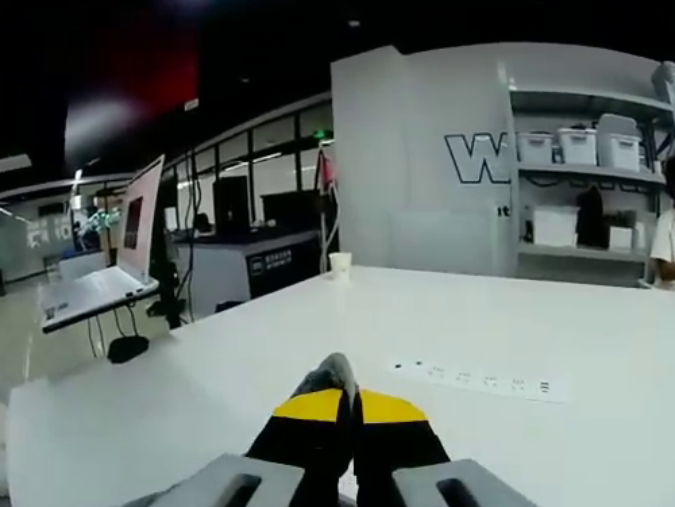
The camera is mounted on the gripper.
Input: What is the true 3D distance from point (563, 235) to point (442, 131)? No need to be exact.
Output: Approx. 1.4 m
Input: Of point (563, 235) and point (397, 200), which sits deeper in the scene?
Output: Point (397, 200)
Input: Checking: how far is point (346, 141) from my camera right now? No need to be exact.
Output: Approx. 2.6 m
